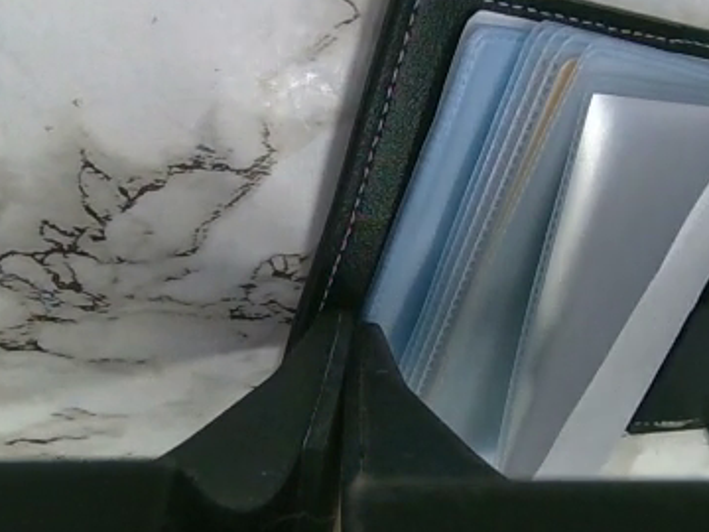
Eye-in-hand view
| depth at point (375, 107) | 13 centimeters |
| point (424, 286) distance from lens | 15 centimeters |
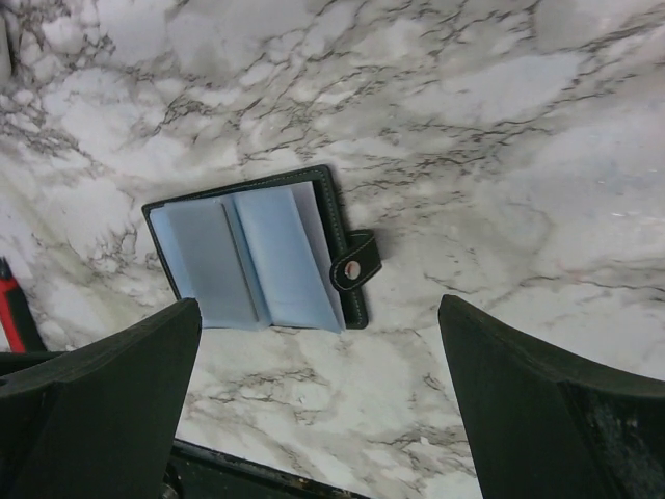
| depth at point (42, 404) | 7 centimeters |
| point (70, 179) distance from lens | 33 centimeters |
